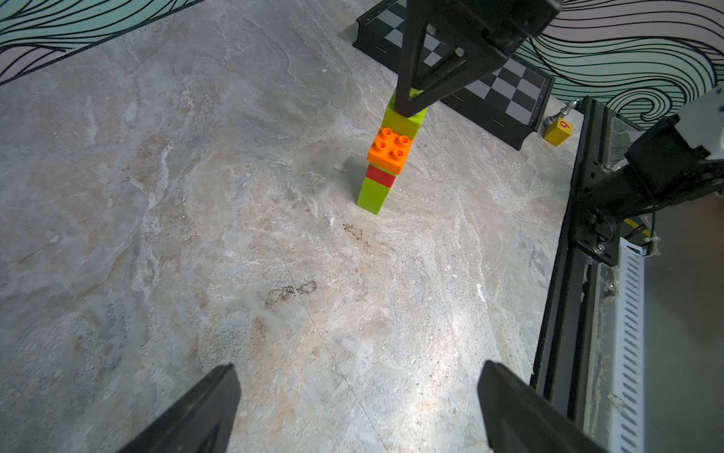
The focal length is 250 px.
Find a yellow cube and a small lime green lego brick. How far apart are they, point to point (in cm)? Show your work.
Yellow cube: at (559, 131), depth ≈ 45.2 cm
Small lime green lego brick: at (405, 126), depth ≈ 23.5 cm
Difference in the image plane ≈ 32.4 cm
Depth difference = 45.2 − 23.5 = 21.7 cm
Distance = √(difference in the image plane² + depth difference²) = √(32.4² + 21.7²) = 39.0 cm
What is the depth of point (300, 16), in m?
0.485
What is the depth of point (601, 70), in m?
0.532
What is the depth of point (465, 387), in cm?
26.9
